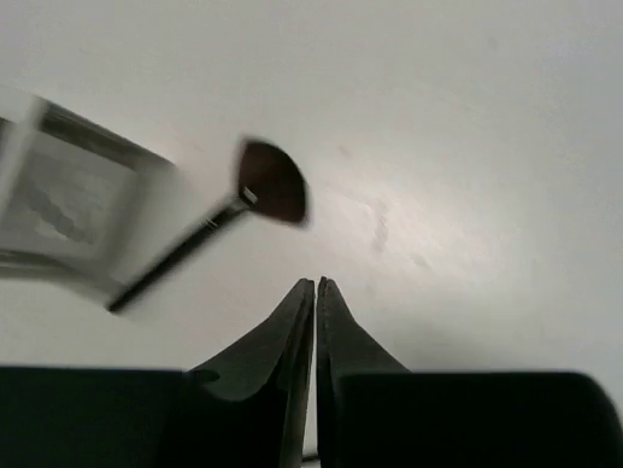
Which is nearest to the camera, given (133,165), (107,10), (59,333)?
(133,165)

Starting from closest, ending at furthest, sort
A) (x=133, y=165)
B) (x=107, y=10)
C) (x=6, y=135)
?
(x=6, y=135) → (x=133, y=165) → (x=107, y=10)

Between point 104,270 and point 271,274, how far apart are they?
0.488 ft

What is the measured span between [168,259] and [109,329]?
0.078 m

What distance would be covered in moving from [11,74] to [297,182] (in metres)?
0.315

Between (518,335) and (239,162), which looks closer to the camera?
(518,335)

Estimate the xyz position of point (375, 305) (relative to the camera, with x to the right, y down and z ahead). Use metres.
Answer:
(0.045, 0.050, 0.330)

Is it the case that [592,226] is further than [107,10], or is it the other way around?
[107,10]

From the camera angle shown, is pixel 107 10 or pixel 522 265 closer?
pixel 522 265

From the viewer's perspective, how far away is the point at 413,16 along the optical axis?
35.0 cm

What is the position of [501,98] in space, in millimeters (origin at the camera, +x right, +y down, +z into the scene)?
(133, -95, 323)

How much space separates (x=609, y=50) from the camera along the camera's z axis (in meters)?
0.308

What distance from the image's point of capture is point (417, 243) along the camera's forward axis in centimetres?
32.7

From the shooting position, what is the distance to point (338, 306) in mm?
123

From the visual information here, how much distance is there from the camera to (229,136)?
381 millimetres

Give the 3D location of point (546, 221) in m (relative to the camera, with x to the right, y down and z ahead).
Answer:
(0.156, -0.008, 0.305)

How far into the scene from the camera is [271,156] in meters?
0.365

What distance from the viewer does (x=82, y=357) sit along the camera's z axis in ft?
1.296

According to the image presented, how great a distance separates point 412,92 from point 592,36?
126mm

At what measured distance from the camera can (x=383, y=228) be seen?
1.101 feet

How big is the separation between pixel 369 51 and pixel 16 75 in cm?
33.9

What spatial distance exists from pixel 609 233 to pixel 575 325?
6.3 centimetres

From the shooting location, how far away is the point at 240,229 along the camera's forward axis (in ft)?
1.208
